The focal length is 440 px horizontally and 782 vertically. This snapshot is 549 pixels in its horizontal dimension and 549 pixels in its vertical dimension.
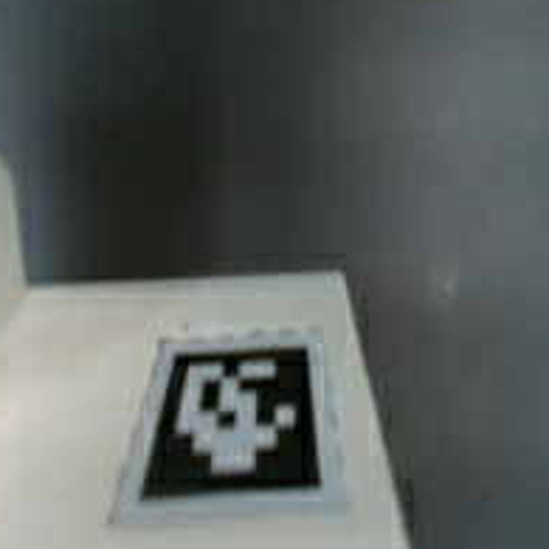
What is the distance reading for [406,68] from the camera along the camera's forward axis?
5.13 inches

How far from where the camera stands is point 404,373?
150 millimetres

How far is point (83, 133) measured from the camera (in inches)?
4.82

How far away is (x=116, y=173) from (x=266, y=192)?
42mm

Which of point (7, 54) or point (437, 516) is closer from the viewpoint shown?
point (7, 54)

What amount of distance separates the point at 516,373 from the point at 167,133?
0.126 metres

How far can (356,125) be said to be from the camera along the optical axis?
0.431 ft

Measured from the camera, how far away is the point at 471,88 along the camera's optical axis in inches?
5.27

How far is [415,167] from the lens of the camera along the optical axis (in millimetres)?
136

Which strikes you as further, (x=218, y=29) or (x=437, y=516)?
(x=437, y=516)

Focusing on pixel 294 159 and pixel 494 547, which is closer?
pixel 294 159

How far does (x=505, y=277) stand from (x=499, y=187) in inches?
0.72

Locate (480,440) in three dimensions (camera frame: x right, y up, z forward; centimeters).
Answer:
(7.4, -3.4, 16.0)

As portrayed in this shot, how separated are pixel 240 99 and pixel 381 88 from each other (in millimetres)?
41

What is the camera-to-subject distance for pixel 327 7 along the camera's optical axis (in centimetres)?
12.4

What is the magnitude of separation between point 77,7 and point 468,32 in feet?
0.358

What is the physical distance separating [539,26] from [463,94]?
0.083 ft

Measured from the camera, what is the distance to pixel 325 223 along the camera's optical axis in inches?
5.36

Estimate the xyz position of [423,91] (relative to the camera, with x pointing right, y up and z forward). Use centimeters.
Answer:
(4.5, 3.1, 13.2)

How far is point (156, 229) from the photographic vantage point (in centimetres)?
13.0

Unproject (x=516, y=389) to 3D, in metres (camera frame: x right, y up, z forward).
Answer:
(0.086, -0.023, 0.157)
